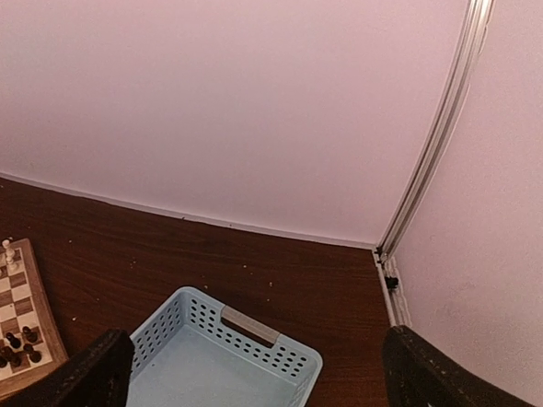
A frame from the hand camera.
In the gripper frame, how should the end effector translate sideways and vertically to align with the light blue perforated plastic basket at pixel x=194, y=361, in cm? left: 8 cm, down: 29 cm
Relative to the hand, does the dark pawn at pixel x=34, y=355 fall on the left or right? left
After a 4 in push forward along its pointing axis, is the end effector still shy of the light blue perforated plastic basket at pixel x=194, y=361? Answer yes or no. yes
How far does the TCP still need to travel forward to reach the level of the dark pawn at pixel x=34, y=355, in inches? about 5 in
